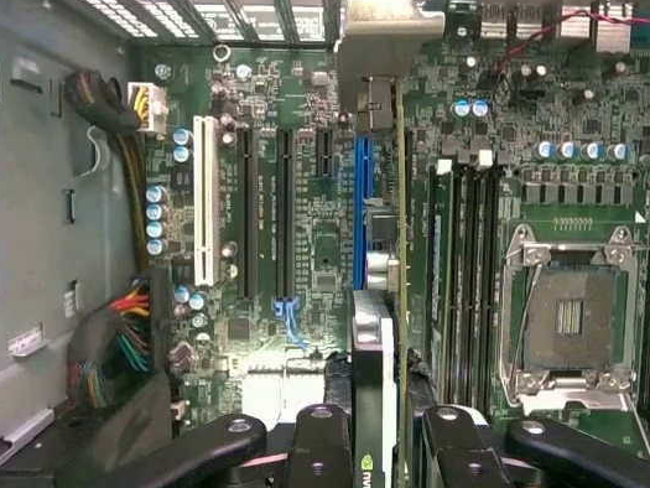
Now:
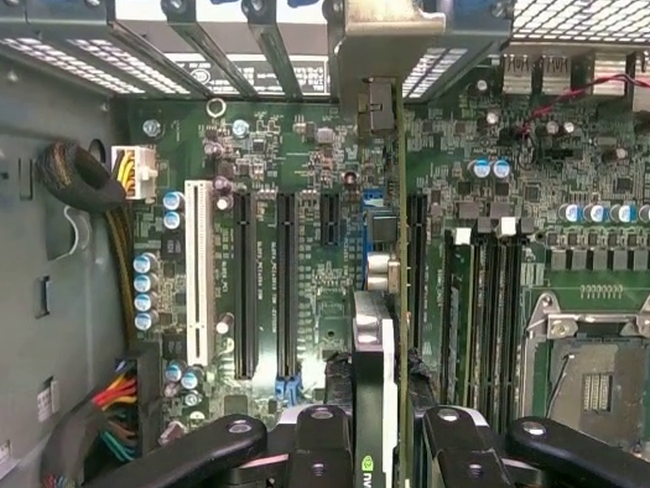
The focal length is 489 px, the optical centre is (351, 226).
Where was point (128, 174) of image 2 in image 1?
[142, 107]
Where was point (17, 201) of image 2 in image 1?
[49, 116]
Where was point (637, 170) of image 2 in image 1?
[604, 112]
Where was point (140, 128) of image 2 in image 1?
[152, 71]
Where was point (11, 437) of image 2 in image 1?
[43, 321]
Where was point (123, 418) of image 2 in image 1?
[136, 330]
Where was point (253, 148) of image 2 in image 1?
[255, 90]
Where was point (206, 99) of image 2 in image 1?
[212, 45]
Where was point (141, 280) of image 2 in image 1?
[153, 209]
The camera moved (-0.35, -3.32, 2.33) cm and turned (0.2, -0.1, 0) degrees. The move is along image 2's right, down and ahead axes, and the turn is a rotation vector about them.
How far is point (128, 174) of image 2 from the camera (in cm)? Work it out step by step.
Match in image 1: (142, 107)
Lens distortion: small
With the camera's turn undone = (142, 107) rotated by (-0.2, 0.1, 0) degrees = (143, 109)
Disparity in y = 109 - 174 = -65 px
Pixels from centre = 109 - 226 = -117 px
Depth = (focal length · move down - pixels from centre · move ahead) / disparity = (489 · (-3.32) - (-117) · 2.33) / (-65) = (-1623.48 - (-272.61)) / (-65) = -1350.87 / (-65) = 20.8 cm
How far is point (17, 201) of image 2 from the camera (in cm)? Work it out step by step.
Match in image 1: (49, 116)
Lens distortion: small
With the camera's turn undone = (49, 116) rotated by (-0.2, 0.1, 0) degrees = (50, 118)
Disparity in y = 118 - 201 = -83 px
Pixels from centre = 118 - 226 = -108 px
Depth = (focal length · move down - pixels from centre · move ahead) / disparity = (489 · (-3.32) - (-108) · 2.33) / (-83) = (-1623.48 - (-251.64)) / (-83) = -1371.84 / (-83) = 16.5 cm
